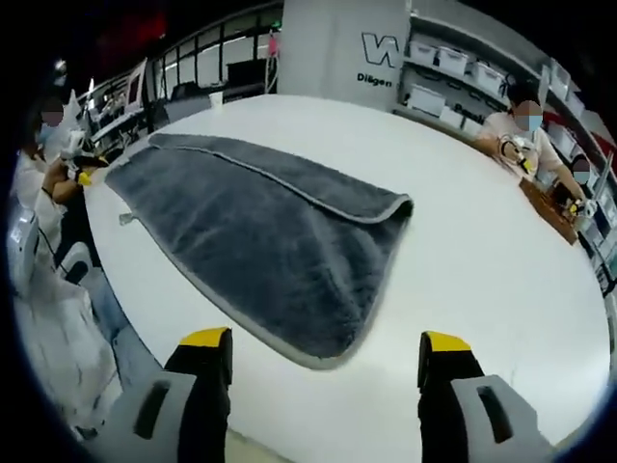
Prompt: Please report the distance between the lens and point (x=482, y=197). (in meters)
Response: ~0.366 meters

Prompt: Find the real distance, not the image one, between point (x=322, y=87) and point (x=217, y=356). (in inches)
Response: ~116.9 inches

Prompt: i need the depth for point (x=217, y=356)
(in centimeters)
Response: ~7.1 centimeters

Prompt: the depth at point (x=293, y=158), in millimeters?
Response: ~341 millimeters

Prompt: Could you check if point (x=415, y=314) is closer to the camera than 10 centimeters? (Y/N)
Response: N

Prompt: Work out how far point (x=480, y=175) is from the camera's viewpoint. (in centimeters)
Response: ~47.8 centimeters

